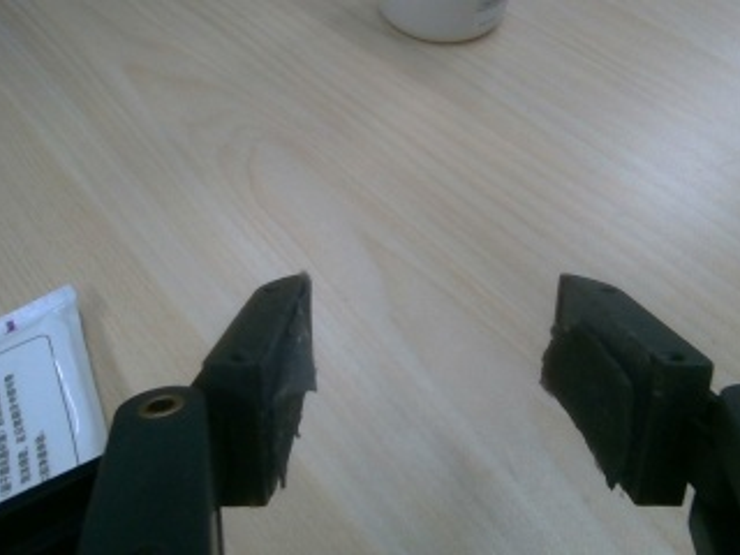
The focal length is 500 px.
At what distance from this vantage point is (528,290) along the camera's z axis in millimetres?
180

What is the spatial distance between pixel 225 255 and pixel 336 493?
0.307 ft

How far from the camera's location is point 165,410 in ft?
0.22

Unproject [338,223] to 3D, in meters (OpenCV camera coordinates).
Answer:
(-0.012, -0.021, 0.196)

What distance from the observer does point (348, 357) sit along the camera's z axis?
0.17 meters

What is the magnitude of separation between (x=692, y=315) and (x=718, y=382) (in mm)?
25

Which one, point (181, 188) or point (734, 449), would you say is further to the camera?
point (181, 188)

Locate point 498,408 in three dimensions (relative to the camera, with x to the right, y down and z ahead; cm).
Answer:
(4.1, 4.1, 15.7)

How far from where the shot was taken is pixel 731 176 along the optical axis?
212 millimetres

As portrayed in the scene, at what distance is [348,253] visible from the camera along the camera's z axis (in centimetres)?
18.9

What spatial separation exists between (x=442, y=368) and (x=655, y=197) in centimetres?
12.1

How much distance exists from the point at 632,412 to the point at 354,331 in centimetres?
10.9

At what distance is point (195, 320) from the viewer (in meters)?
0.17

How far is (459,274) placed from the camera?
7.24 inches

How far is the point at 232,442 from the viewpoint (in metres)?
0.07

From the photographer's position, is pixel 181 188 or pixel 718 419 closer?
pixel 718 419
